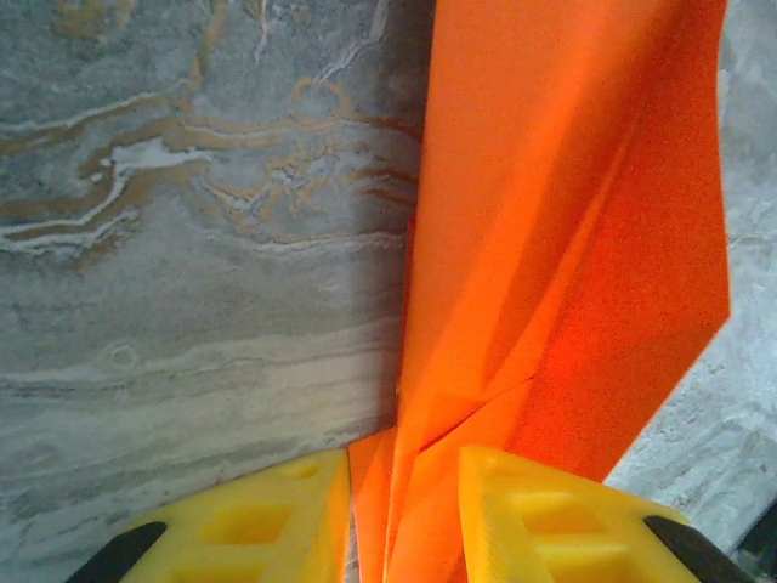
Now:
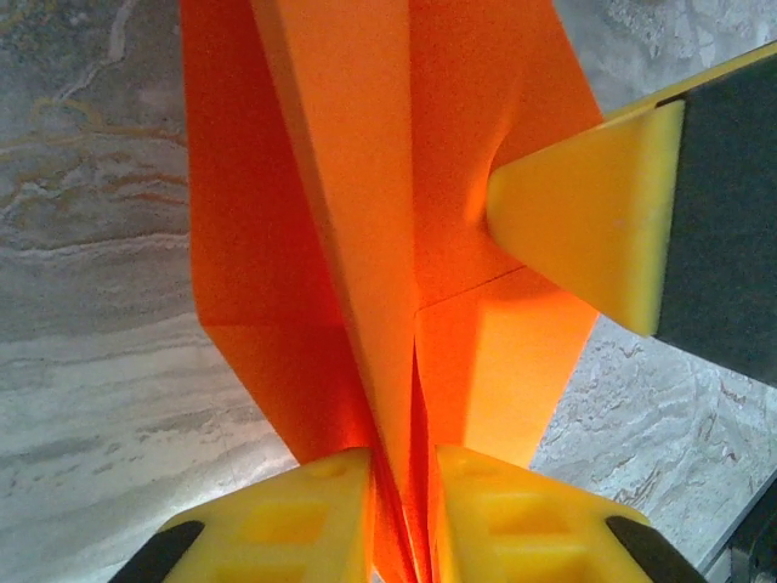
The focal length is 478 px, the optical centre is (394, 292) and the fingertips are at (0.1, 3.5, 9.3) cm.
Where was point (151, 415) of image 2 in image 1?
[340, 418]
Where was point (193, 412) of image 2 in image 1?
[374, 416]
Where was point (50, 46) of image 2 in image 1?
[321, 20]
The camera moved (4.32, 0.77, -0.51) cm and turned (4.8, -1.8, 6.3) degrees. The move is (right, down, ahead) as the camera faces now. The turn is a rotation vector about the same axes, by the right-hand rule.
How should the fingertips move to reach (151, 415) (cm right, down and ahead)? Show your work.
In image 1: (340, 418)
Lens distortion: small
Without the rotation = (340, 418) rotated by (-4.8, 1.8, -6.3) degrees = (371, 466)
Disparity in x = 371 - 151 = 220 px
Pixels from centre = 371 - 394 = -23 px
Depth = (focal length · move right - pixels from centre · move ahead) / disparity = (478 · 4.32 - (-23) · (-0.51)) / 220 = (2064.96 - 11.73) / 220 = 2053.23 / 220 = 9.3 cm
Right of the camera = (x - centre x) · depth / focal length = (151 - 394) · 9.3 / 478 = -4.7 cm
Down from the camera = (y - centre y) · depth / focal length = (415 - 292) · 9.3 / 478 = 2.4 cm
From the fingertips = (right, down, depth) - fingertips = (-4.7, 2.4, 9.3) - (0.1, 3.5, 9.3) = (-4.8, -1.1, 0.0) cm
Between the fingers? maybe
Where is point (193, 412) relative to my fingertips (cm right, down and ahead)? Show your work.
In image 1: (374, 416)
Lens distortion: small
Without the rotation = (374, 416) rotated by (-4.8, 1.8, -6.3) degrees = (405, 460)
Disparity in x = 405 - 193 = 212 px
Pixels from centre = 405 - 394 = 11 px
Depth = (focal length · move right - pixels from centre · move ahead) / disparity = (478 · 4.32 - 11 · (-0.51)) / 212 = (2064.96 - (-5.61)) / 212 = 2070.57 / 212 = 9.8 cm
Right of the camera = (x - centre x) · depth / focal length = (193 - 394) · 9.8 / 478 = -4.1 cm
Down from the camera = (y - centre y) · depth / focal length = (412 - 292) · 9.8 / 478 = 2.5 cm
From the fingertips = (right, down, depth) - fingertips = (-4.1, 2.5, 9.8) - (0.1, 3.5, 9.3) = (-4.2, -1.0, 0.5) cm
Between the fingers? maybe
